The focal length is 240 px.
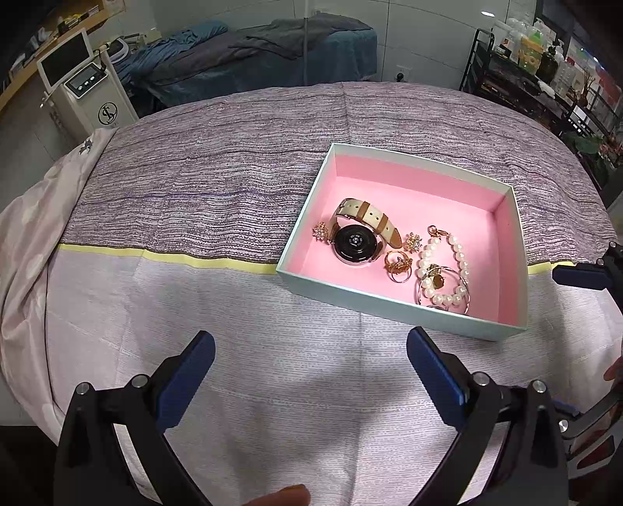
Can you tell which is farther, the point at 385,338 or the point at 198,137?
the point at 198,137

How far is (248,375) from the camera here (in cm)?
17.7

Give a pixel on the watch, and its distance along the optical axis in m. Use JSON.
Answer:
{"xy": [356, 243], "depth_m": 0.215}

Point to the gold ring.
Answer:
[398, 266]

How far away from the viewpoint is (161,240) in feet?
0.81

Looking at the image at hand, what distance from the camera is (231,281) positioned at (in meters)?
0.22

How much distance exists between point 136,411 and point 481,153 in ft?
1.40

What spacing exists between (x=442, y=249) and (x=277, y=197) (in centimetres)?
18.7

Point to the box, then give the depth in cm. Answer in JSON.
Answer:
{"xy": [389, 302], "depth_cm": 15.1}

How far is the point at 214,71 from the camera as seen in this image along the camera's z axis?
0.75 meters

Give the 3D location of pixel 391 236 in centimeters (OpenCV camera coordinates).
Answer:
(6.3, -2.1, 17.9)

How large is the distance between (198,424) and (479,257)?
309 mm

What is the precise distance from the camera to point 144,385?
0.06 metres

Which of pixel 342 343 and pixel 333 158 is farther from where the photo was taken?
pixel 333 158

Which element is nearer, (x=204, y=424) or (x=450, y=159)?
(x=204, y=424)

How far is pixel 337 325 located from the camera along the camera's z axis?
0.19m

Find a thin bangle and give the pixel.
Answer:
(465, 302)

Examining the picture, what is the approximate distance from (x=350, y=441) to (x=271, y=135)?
380 mm

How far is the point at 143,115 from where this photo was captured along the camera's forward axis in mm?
1200

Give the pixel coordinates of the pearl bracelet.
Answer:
(444, 273)

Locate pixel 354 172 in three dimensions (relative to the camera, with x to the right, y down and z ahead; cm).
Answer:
(4.8, -10.1, 25.1)

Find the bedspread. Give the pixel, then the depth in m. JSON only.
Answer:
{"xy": [234, 195], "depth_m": 0.268}

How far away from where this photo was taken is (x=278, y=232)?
0.794ft
